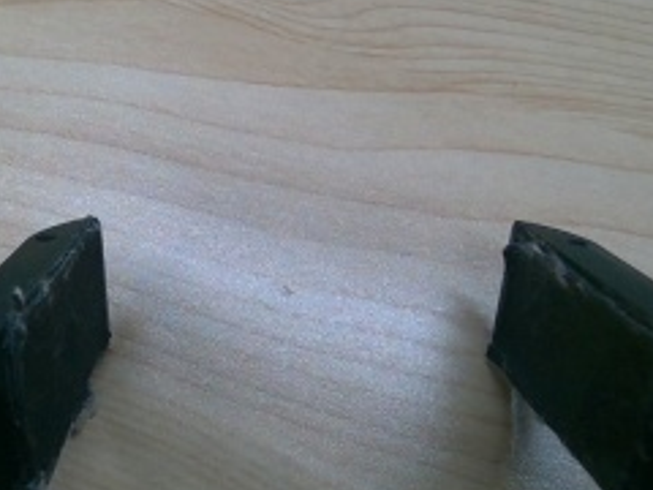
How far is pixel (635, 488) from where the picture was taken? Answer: Close to 7.0 cm.
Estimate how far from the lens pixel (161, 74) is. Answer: Pixel (161, 74) sits about 13.0 cm away.
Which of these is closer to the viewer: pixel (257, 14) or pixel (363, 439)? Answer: Pixel (363, 439).
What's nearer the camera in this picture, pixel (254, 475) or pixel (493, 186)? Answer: Pixel (254, 475) is closer to the camera.
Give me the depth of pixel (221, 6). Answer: It's 14.2 cm away.
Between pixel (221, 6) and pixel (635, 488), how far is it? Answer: I'd say 12.6 cm.
